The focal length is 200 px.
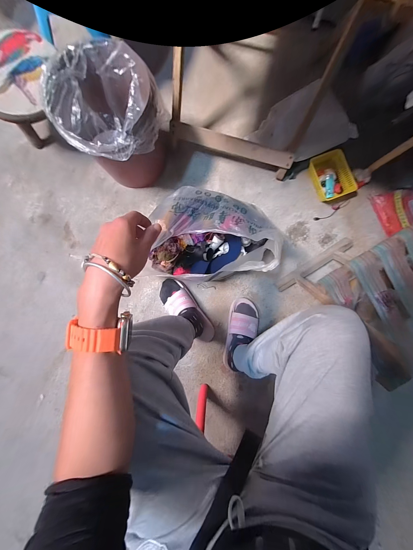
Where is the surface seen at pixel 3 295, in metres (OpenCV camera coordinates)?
(-0.716, 0.072, 0.715)

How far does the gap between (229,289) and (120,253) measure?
1.747 ft

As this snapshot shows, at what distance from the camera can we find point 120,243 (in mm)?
234

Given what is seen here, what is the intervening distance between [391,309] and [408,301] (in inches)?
1.39

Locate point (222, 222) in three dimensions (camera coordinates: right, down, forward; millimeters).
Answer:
(46, -147, 573)

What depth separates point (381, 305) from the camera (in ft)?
1.42

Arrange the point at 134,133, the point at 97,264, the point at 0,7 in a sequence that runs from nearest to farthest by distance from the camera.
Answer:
the point at 97,264 < the point at 134,133 < the point at 0,7

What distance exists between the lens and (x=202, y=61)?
741 millimetres

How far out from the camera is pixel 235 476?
13.67 inches

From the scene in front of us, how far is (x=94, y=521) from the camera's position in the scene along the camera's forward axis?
0.560 ft

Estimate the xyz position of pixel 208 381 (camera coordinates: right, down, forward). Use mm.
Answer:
(7, 373, 710)

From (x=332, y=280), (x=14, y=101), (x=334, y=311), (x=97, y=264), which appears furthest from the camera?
(x=14, y=101)

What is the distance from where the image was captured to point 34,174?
735 mm

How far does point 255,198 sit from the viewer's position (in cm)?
73.8

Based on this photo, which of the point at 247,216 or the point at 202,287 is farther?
the point at 202,287

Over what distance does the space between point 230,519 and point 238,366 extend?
0.32 metres

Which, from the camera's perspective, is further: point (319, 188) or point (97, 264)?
point (319, 188)

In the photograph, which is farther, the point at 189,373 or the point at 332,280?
the point at 189,373

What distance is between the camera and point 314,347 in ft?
1.03

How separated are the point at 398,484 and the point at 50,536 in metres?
1.16

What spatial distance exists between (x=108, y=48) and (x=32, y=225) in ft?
1.90

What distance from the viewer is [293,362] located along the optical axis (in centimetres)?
35.3

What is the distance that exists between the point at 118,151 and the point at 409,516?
149.7 cm
